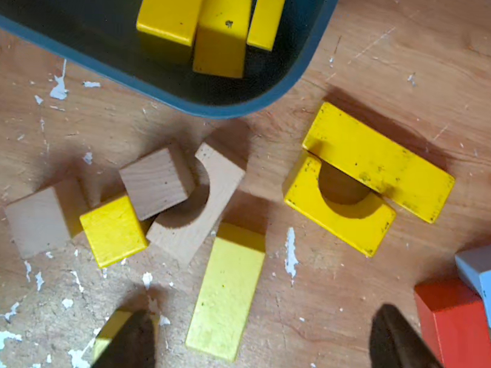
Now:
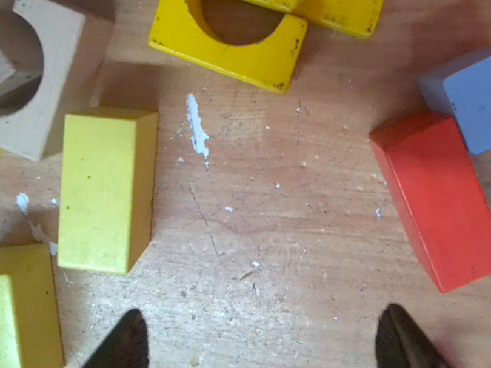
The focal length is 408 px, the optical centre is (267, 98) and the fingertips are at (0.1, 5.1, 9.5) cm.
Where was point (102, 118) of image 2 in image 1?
[242, 246]
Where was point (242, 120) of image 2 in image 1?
[325, 255]
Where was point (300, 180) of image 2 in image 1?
[358, 309]
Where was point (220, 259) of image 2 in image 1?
[287, 355]
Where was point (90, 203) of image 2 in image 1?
[220, 305]
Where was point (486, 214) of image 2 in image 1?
out of view
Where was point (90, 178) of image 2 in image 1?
[224, 287]
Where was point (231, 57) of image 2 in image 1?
[340, 225]
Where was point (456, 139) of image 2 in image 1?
[482, 316]
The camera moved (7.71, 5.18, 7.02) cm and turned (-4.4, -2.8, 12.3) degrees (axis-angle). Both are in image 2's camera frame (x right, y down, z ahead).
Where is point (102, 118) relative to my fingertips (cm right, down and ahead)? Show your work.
Same point in image 1: (242, 246)
Lens distortion: small
Corrected for the turn = (242, 246) rotated by (4.4, 2.8, -12.3) degrees = (290, 211)
Disparity in x = 290 − 102 = 188 px
Pixels from centre = 290 − 267 = 23 px
Depth = (focal length × move right − pixels from centre × move ahead) ÷ disparity = (408 × 7.71 − 23 × 7.02) ÷ 188 = (3145.68 − 161.46) ÷ 188 = 2984.22 ÷ 188 = 15.9 cm
Right of the camera = (x − centre x) × depth ÷ focal length = (102 − 267) × 15.9 ÷ 408 = -6.4 cm
Down from the camera = (y − centre y) × depth ÷ focal length = (118 − 98) × 15.9 ÷ 408 = 0.8 cm
From the fingertips = (right, down, depth) − fingertips = (-6.4, 0.8, 15.9) − (0.1, 5.1, 9.5) = (-6.5, -4.3, 6.4) cm
Between the fingers? no
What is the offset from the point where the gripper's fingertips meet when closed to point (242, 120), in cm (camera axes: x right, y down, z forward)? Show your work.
Same point in image 1: (325, 255)
Lens distortion: small
Corrected for the turn = (325, 255) rotated by (4.4, 2.8, -12.3) degrees = (372, 204)
Disparity in x = 372 − 242 = 130 px
Pixels from centre = 372 − 267 = 105 px
Depth = (focal length × move right − pixels from centre × move ahead) ÷ disparity = (408 × 7.71 − 105 × 7.02) ÷ 130 = (3145.68 − 737.1) ÷ 130 = 2408.58 ÷ 130 = 18.5 cm
Right of the camera = (x − centre x) × depth ÷ focal length = (242 − 267) × 18.5 ÷ 408 = -1.1 cm
Down from the camera = (y − centre y) × depth ÷ focal length = (120 − 98) × 18.5 ÷ 408 = 1.0 cm
From the fingertips = (right, down, depth) − fingertips = (-1.1, 1.0, 18.5) − (0.1, 5.1, 9.5) = (-1.2, -4.1, 9.0) cm
Between the fingers? no
